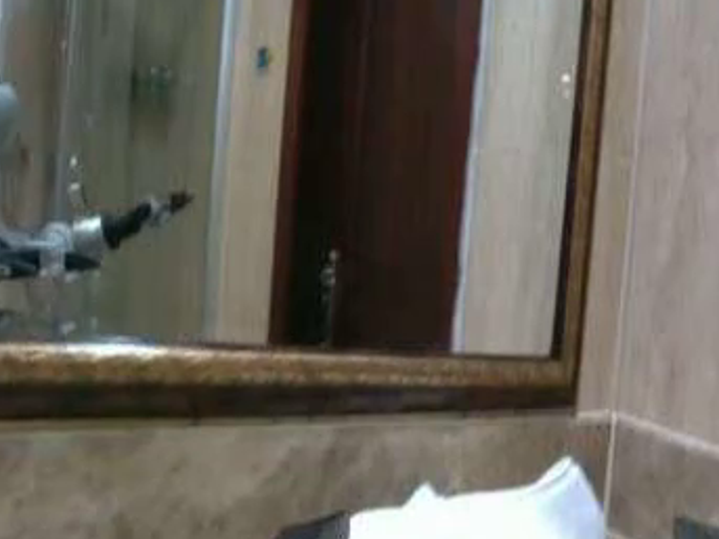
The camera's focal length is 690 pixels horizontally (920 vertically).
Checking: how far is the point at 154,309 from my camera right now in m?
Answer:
2.40 metres
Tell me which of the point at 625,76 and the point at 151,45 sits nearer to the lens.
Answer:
the point at 625,76
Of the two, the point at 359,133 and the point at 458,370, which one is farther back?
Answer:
the point at 359,133
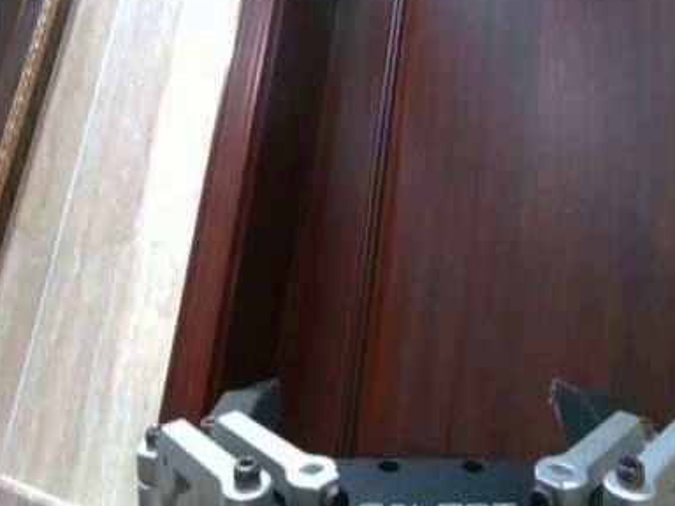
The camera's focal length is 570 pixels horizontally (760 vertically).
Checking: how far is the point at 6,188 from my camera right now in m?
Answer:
0.92 metres
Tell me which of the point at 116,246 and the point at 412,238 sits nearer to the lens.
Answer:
the point at 412,238
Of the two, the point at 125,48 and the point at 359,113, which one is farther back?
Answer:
the point at 125,48
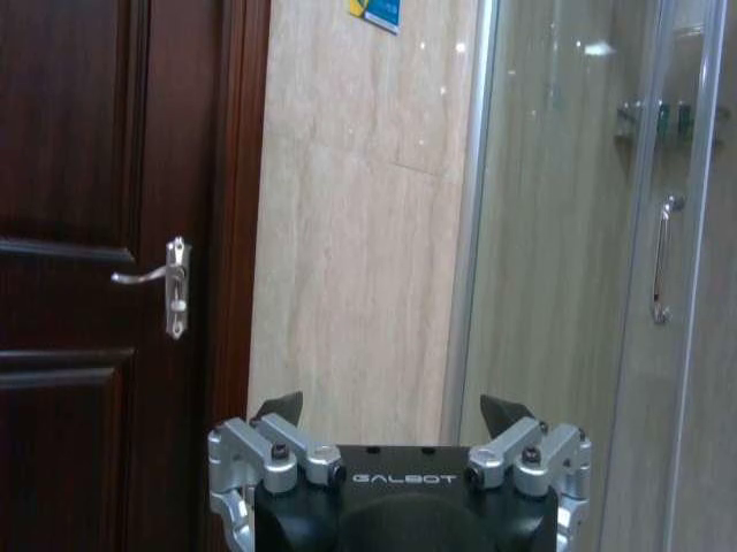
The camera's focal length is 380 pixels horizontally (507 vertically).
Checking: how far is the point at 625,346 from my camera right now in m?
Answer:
0.62 metres
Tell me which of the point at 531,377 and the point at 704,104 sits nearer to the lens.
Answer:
the point at 704,104
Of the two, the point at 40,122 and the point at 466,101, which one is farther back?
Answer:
the point at 466,101
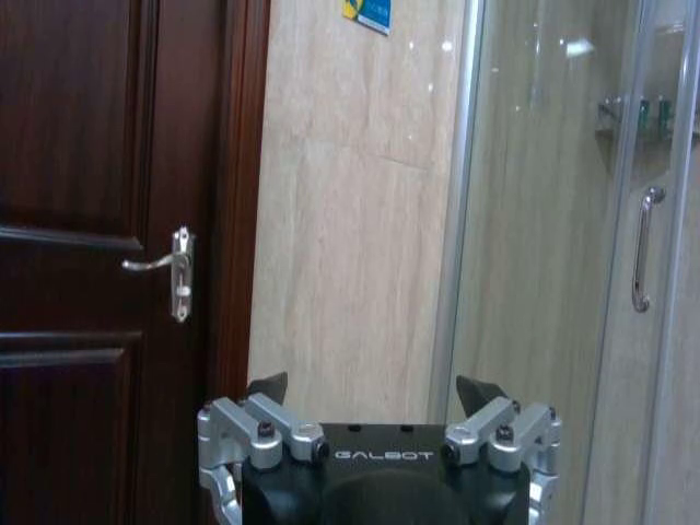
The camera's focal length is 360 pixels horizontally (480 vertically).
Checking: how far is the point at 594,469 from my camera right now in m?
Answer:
0.61 metres
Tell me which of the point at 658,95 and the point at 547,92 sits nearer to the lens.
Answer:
the point at 658,95
